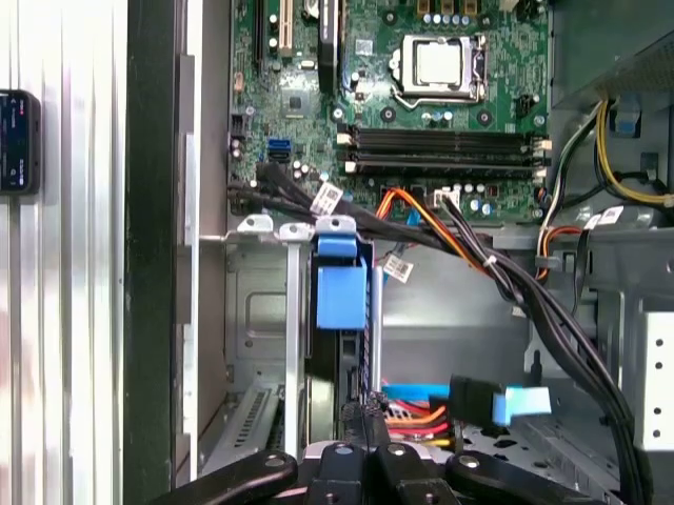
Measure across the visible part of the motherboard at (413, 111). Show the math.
Physical span ≈ 24.5 cm
Edge pixels: (232, 111), (547, 111)
Span in the image = 547 - 232 = 315 px
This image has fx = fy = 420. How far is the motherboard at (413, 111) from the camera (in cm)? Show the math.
Distance from the camera = focal length × physical span / span in the image = 420 × 24.5 / 315 = 32.7 cm
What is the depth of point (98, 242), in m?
0.332
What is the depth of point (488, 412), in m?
0.122
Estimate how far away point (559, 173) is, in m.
0.322
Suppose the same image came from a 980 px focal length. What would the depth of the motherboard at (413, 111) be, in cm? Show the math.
Distance from the camera = focal length × physical span / span in the image = 980 × 24.5 / 315 = 76.2 cm
